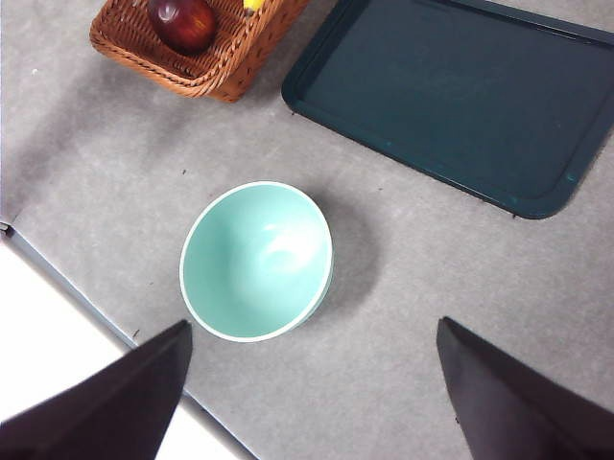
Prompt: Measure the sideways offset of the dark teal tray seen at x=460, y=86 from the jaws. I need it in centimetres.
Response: 12.2cm right

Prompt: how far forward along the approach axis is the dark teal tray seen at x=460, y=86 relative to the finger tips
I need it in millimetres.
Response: roughly 278mm

